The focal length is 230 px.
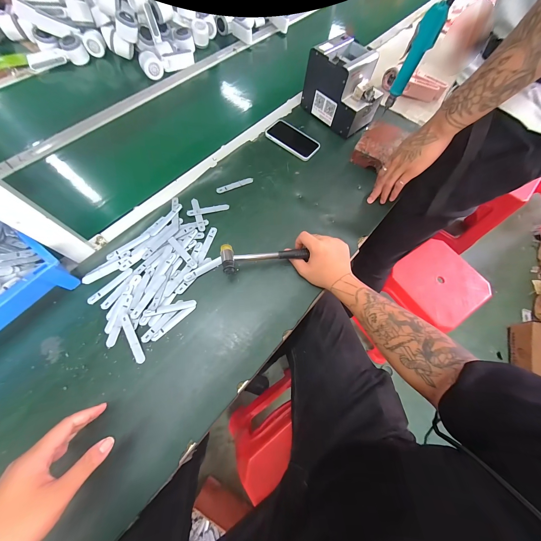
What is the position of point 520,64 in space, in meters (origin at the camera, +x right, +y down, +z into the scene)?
(0.334, -0.275, 0.307)

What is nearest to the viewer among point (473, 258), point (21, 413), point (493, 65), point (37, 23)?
point (493, 65)

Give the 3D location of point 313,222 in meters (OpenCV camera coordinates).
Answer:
(0.100, -0.113, 0.537)

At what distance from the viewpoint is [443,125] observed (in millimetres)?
405

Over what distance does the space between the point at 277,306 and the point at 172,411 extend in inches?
9.86

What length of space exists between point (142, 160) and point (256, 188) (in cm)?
61.1

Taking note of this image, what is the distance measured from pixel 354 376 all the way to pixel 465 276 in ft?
1.997

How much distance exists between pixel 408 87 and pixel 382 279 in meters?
0.605

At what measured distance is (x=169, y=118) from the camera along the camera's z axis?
0.898m

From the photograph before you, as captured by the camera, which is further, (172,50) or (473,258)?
(473,258)

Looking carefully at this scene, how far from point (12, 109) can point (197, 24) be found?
65.3 centimetres

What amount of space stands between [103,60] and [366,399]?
124.2 centimetres

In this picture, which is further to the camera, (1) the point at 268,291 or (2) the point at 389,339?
(1) the point at 268,291

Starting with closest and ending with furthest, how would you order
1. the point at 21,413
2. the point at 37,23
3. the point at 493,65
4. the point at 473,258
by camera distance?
the point at 493,65 < the point at 21,413 < the point at 37,23 < the point at 473,258

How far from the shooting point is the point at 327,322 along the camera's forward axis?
1.754 ft

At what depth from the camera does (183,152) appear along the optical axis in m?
1.020

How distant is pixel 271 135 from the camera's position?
0.628 m

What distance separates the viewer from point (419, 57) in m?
0.527

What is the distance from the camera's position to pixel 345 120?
2.016 feet

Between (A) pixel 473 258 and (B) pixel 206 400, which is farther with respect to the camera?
(A) pixel 473 258

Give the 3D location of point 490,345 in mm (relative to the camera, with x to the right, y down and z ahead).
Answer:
(1107, 375, 1158)

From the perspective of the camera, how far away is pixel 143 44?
747 mm

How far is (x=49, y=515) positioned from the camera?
25.3 centimetres
